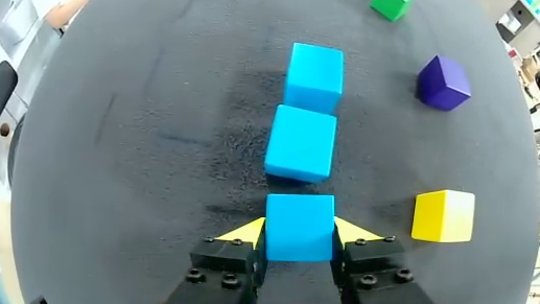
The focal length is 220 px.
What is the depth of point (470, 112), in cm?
16.4
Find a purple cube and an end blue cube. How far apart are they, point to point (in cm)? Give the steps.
Purple cube: pixel (445, 90), depth: about 13.3 cm
End blue cube: pixel (314, 79), depth: about 11.4 cm
Difference in the image plane: about 9.9 cm
Depth difference = 13.3 - 11.4 = 1.9 cm
Straight-line distance = sqrt(difference in the image plane^2 + depth difference^2) = sqrt(9.9^2 + 1.9^2) = 10.1 cm
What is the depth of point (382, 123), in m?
0.145
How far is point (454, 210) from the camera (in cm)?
10.0
